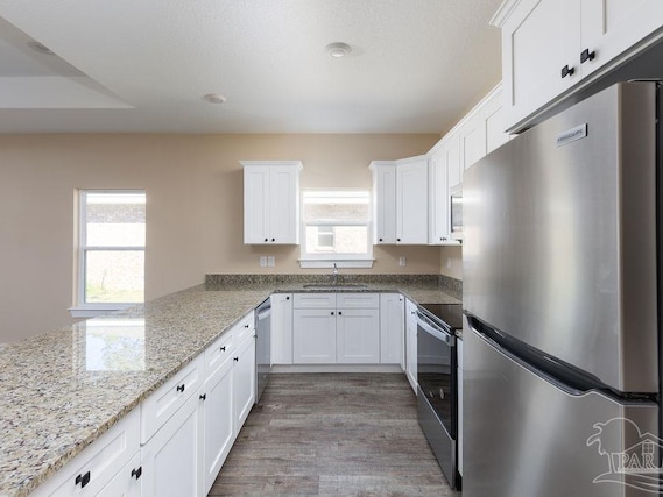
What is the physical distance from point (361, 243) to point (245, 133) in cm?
191

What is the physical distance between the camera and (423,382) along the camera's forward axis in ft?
7.66

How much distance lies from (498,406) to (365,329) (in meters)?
2.50

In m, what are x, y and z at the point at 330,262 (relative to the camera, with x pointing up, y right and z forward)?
(-0.17, -0.01, 4.11)

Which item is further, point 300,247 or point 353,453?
point 300,247

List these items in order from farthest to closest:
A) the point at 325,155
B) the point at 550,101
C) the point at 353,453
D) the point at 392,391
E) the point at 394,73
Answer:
1. the point at 325,155
2. the point at 392,391
3. the point at 394,73
4. the point at 353,453
5. the point at 550,101

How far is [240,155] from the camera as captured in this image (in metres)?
4.12

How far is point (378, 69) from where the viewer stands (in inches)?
100

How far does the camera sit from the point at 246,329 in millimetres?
2480

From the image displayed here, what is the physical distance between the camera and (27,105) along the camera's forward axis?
3.30m

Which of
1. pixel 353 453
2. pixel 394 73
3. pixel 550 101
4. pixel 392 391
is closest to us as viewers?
pixel 550 101

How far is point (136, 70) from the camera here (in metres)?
2.63

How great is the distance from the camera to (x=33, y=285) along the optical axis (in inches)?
165

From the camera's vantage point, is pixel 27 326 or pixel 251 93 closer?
pixel 251 93

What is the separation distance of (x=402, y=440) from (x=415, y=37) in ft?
8.75

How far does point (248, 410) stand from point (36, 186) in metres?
3.81

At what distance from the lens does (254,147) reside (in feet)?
13.5

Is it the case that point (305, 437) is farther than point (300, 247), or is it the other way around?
point (300, 247)

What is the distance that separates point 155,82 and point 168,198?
162cm

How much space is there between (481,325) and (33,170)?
5161mm

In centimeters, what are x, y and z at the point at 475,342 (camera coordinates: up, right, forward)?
(-35, 54, 125)

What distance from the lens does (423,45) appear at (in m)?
2.24

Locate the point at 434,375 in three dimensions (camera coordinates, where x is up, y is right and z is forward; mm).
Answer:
(-775, 629, 2062)
